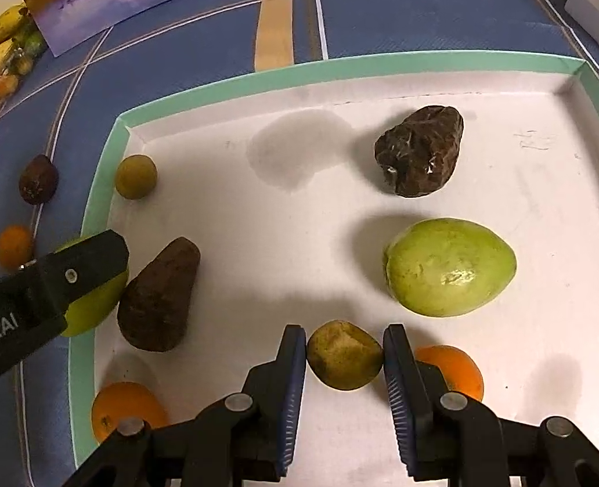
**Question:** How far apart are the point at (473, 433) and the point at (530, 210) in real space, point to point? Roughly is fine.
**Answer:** 13 cm

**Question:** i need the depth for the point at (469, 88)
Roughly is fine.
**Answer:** 17 cm

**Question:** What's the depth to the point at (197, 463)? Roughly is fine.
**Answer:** 6 cm

